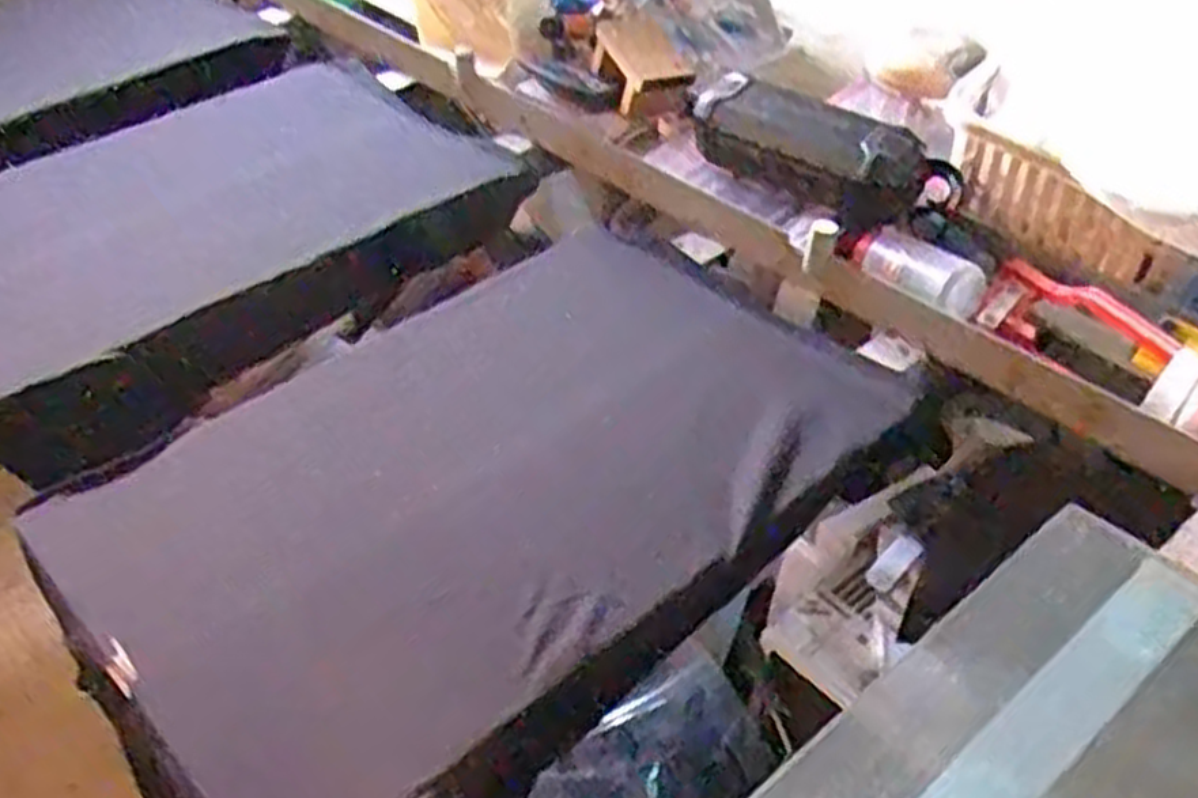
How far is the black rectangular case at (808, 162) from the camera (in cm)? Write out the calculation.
Opposite edges: (688, 110), (921, 191)
Real size ~ 24.4 cm
Size in the image = sqrt((921 - 688)**2 + (191 - 110)**2) = 247 px
Focal length ~ 1070 px
Depth = focal length * real size / size in the image = 1070 * 24.4 / 247 = 105.7 cm
